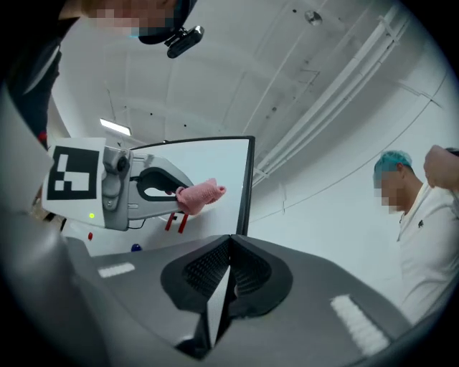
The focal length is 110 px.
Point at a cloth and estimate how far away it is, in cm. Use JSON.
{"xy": [200, 193], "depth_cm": 14.6}
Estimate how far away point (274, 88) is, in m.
1.493
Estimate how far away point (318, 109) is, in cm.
84.7
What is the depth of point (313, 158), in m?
1.388
